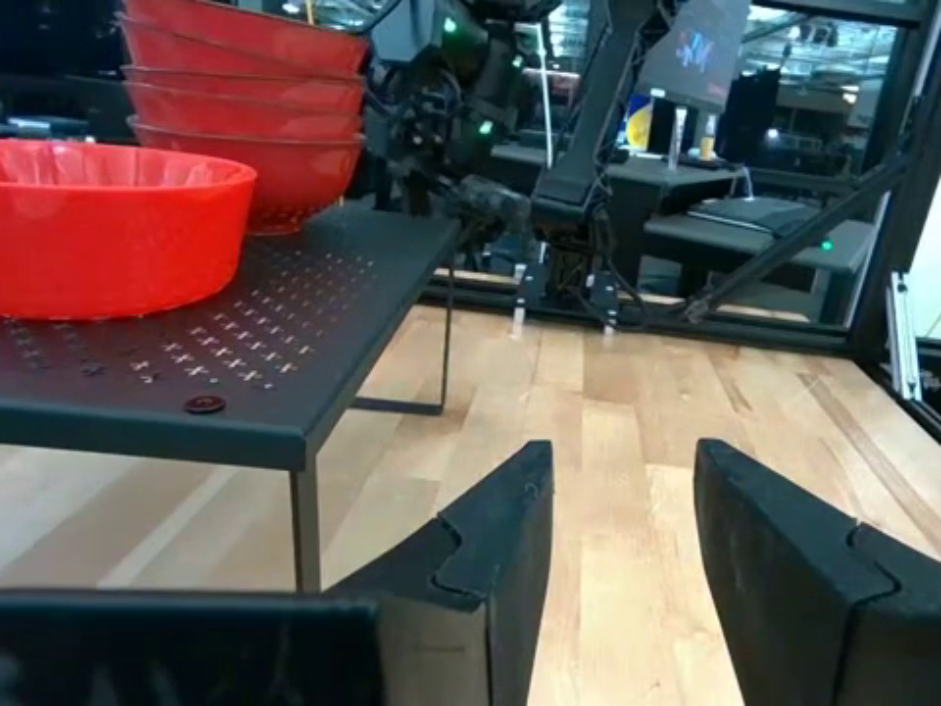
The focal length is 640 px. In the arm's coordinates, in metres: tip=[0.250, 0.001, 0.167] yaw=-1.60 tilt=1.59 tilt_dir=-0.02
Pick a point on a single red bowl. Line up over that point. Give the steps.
Single red bowl: pixel (69, 216)
Spot straight below the gripper: below the picture
Offset right in the picture ≈ -0.159 m
Offset up in the picture ≈ 0.092 m
Picture right, in the arm's axes = (cos(yaw), sin(yaw)) = (cos(-1.60), sin(-1.60)) = (-0.029, -1.000)
Picture up, in the arm's axes = (-sin(yaw), cos(yaw)) = (1.000, -0.029)
Move = offset right · picture right + offset up · picture up = -0.159 · (-0.029, -1.000) + 0.092 · (1.000, -0.029) = (0.097, 0.156) m
Goal = tip + move = (0.250, 0.001) + (0.097, 0.156) = (0.347, 0.157) m
Distance to move = √(0.097² + 0.156²) = 0.184 m
Lined up before the move (within 0.02 m)? 0.184 ≥ 0.02, so no
